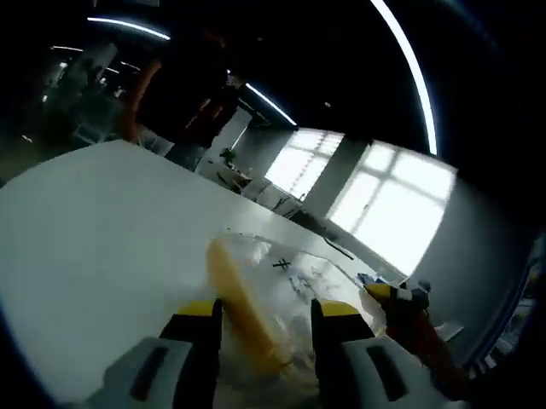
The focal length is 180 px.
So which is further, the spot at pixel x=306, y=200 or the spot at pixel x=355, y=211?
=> the spot at pixel x=306, y=200
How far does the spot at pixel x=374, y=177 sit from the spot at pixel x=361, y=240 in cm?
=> 109 centimeters
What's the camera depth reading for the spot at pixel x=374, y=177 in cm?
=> 261 centimeters
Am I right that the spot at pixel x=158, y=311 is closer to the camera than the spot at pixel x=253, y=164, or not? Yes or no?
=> yes
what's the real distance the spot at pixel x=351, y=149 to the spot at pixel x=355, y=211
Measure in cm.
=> 132 centimeters
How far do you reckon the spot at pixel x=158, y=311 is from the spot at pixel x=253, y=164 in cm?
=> 609 centimeters
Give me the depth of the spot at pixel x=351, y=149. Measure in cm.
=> 313 centimeters
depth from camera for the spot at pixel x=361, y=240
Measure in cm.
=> 246 centimeters
